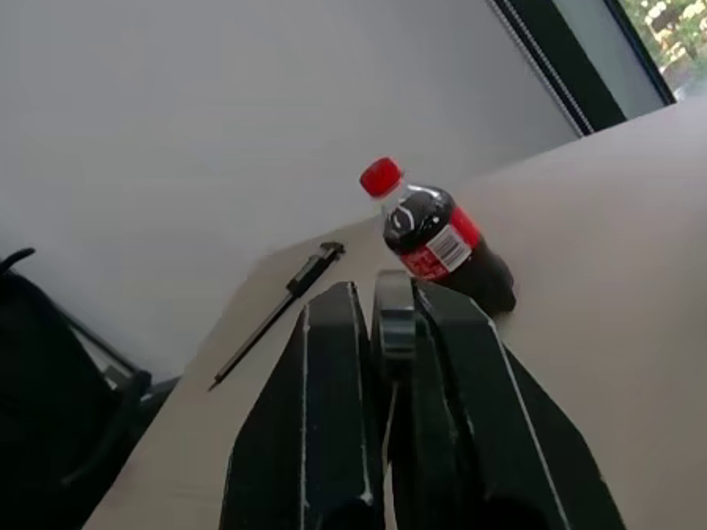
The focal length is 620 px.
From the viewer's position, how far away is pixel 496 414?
0.214 ft

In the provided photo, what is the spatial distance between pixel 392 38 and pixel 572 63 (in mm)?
228

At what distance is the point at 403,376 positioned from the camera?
71mm

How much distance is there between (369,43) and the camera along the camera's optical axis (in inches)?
32.78

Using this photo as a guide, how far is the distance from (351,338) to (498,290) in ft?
1.270

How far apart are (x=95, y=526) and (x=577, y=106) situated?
2.513 feet

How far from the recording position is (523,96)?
32.34 inches

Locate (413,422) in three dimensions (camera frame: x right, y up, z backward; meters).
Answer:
(0.006, -0.017, -0.066)

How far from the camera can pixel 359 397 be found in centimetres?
6.8

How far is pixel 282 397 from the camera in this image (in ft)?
0.230

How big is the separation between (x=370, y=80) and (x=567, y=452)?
0.844 metres

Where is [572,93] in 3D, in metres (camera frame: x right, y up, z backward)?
(0.268, 0.211, -0.772)

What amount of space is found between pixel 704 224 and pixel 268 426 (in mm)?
406

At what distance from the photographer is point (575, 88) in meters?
0.767

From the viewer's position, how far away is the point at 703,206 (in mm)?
409

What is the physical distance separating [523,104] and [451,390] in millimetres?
819

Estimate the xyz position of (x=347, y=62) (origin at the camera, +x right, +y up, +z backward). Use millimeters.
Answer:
(-9, 282, -855)

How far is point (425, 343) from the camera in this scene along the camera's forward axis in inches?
2.99
